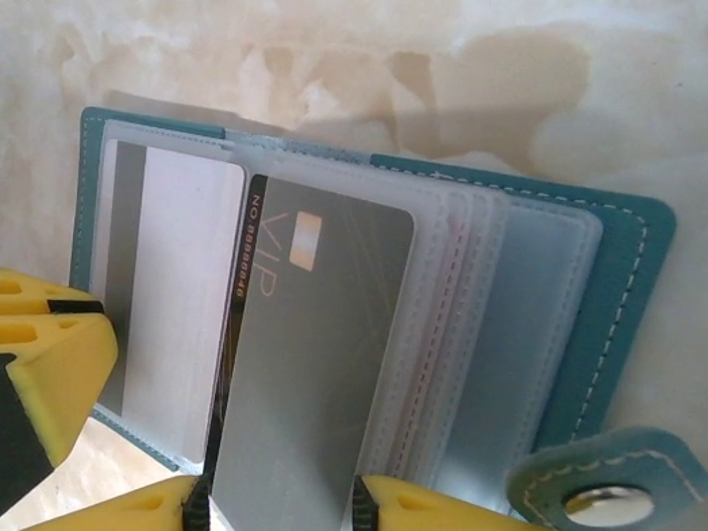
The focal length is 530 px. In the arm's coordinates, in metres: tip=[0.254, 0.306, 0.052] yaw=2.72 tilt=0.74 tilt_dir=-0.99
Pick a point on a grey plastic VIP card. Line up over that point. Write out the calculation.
Grey plastic VIP card: pixel (312, 377)
Going straight down, the gripper lands at: (332, 470)
Gap right in the picture: about -0.007 m
Gap up in the picture: about 0.018 m
Picture right, in the arm's axes = (cos(yaw), sin(yaw)) = (cos(2.72), sin(2.72)) = (-0.912, 0.409)
Picture up, in the arm's axes = (-sin(yaw), cos(yaw)) = (-0.409, -0.912)
Move = gap right * picture right + gap up * picture up = -0.007 * (-0.912, 0.409) + 0.018 * (-0.409, -0.912) = (-0.001, -0.019) m
New position = tip + move = (0.254, 0.306) + (-0.001, -0.019) = (0.253, 0.287) m
Length of the move = sqrt((-0.001)^2 + (-0.019)^2) = 0.019 m
Lined up to begin with (within 0.02 m)? 0.019 < 0.02, so yes
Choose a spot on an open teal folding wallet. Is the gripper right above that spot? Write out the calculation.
Open teal folding wallet: pixel (630, 296)
Going straight down, the gripper lands at: (332, 470)
Gap right in the picture: about 0.048 m
Gap up in the picture: about 0.036 m
Picture right, in the arm's axes = (cos(yaw), sin(yaw)) = (cos(2.72), sin(2.72)) = (-0.912, 0.409)
Picture up, in the arm's axes = (-sin(yaw), cos(yaw)) = (-0.409, -0.912)
Move = gap right * picture right + gap up * picture up = 0.048 * (-0.912, 0.409) + 0.036 * (-0.409, -0.912) = (-0.058, -0.013) m
New position = tip + move = (0.254, 0.306) + (-0.058, -0.013) = (0.196, 0.293) m
Length of the move = sqrt((-0.058)^2 + (-0.013)^2) = 0.059 m
Lined up (within 0.02 m)? 0.059 >= 0.02, so no
